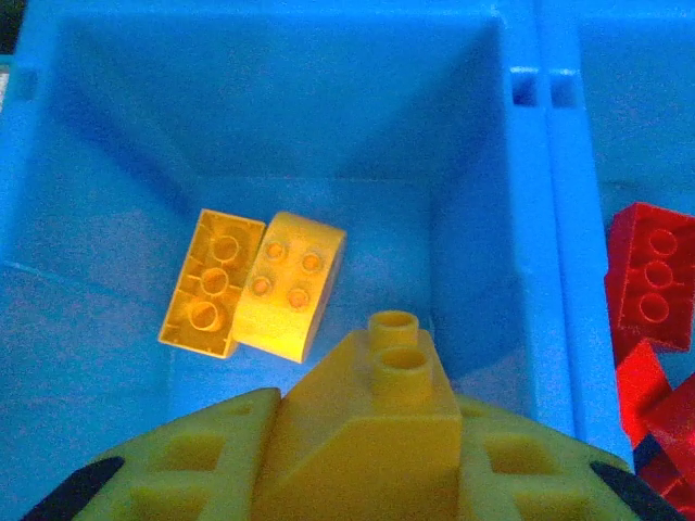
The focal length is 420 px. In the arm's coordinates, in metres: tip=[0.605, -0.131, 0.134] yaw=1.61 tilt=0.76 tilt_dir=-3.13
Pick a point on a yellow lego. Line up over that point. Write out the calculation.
Yellow lego: pixel (375, 434)
Spot straight below the gripper: (353, 415)
Offset right in the picture ≈ 0.003 m
Offset up in the picture ≈ 0.000 m
Picture right, in the arm's axes = (cos(yaw), sin(yaw)) = (cos(1.61), sin(1.61)) = (-0.039, 0.999)
Picture up, in the arm's axes = (-sin(yaw), cos(yaw)) = (-0.999, -0.039)
Move = offset right × picture right + offset up × picture up = 0.003 × (-0.039, 0.999) + 0.000 × (-0.999, -0.039) = (0.000, 0.003) m
Goal = tip + move = (0.605, -0.131) + (0.000, 0.003) = (0.605, -0.128) m
Length of the move = √(0.000² + 0.003²) = 0.003 m
Lined up before moving (within 0.02 m)? 0.003 < 0.02, so yes
